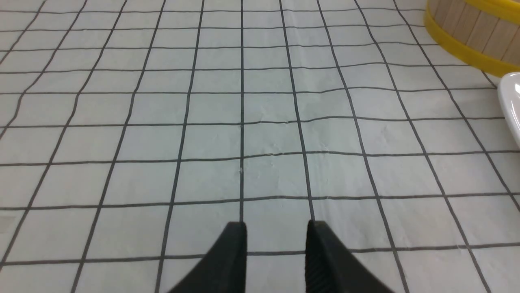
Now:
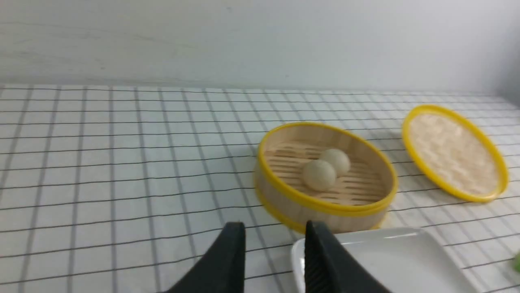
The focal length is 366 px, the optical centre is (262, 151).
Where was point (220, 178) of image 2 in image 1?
[377, 15]
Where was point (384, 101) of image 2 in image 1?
out of view
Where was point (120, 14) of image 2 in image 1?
out of view
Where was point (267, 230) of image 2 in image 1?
[447, 70]
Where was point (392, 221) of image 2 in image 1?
out of view
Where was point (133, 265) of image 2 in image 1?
[270, 89]
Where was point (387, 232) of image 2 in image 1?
out of view
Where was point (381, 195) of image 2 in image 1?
out of view
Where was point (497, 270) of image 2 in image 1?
out of view
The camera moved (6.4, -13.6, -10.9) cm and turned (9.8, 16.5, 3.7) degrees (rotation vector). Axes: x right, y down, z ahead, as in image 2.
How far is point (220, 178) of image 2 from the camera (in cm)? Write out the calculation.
In image 1: (377, 15)
Lens distortion: small
With the camera's turn undone = (377, 15) rotated by (-9.8, -16.5, -3.7) degrees = (259, 84)
Disparity in y = 84 − 178 = -94 px
Pixels from centre = 84 − 151 = -67 px
Depth = (focal length × move down − pixels from centre × move ahead) ÷ disparity = (366 × (-13.6) − (-67) × (-10.9)) ÷ (-94) = (-4977.6 − 730.3) ÷ (-94) = -5707.9 ÷ (-94) = 60.7 cm
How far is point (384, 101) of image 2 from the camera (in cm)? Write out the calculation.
In image 1: out of view, so can't triangulate
Depth ≈ 99.3 cm
